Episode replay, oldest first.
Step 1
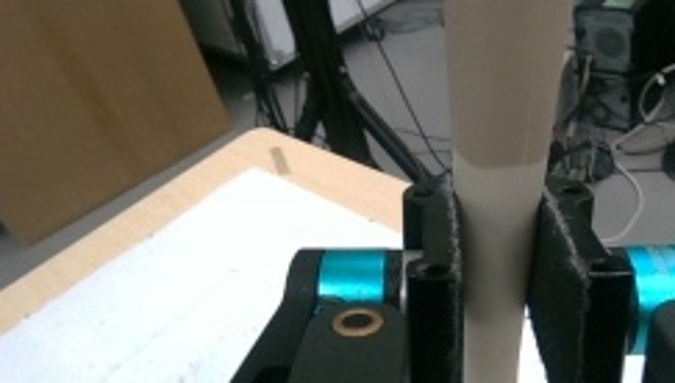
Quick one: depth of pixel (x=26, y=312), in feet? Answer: 2.0
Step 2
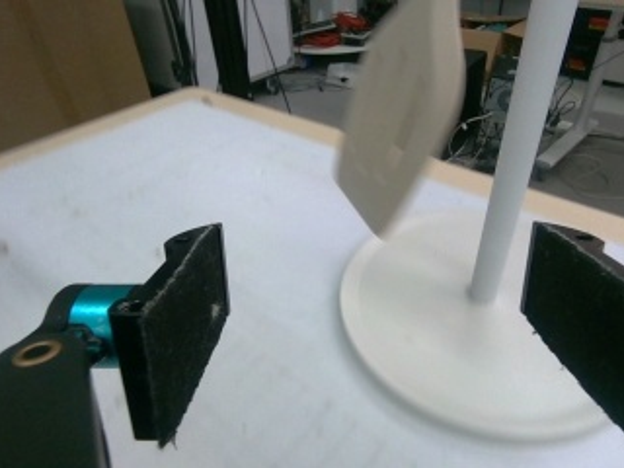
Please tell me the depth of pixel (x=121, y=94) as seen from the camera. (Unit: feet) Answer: 6.2
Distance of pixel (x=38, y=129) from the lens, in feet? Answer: 5.6
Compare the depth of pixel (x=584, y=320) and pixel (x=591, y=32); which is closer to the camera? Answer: pixel (x=584, y=320)
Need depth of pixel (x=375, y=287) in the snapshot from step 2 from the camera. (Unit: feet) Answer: 1.0
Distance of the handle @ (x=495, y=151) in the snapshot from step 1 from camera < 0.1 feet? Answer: no
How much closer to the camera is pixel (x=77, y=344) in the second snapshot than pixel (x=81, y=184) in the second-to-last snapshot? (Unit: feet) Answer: 6.2
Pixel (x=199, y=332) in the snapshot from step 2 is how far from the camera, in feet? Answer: 0.3
